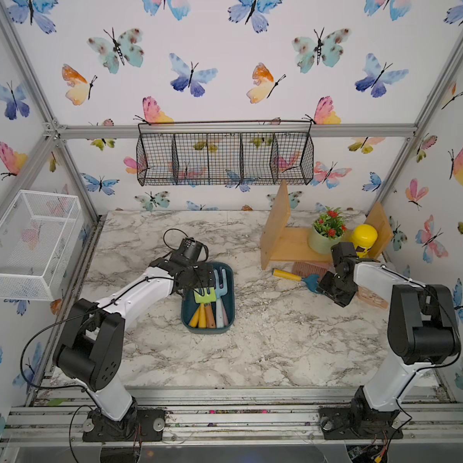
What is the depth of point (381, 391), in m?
0.609
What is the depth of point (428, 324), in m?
0.511
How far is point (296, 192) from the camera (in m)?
1.202
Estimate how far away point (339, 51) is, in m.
0.805
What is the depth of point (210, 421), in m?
0.766
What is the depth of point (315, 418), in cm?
76.7
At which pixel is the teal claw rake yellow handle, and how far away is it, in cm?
(202, 310), 92.1 cm
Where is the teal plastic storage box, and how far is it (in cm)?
(189, 305), 95.8 cm
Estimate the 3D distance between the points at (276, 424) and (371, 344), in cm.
38.2
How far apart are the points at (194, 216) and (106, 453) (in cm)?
84.2
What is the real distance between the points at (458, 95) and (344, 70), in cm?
32.0
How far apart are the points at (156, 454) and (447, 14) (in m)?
1.341
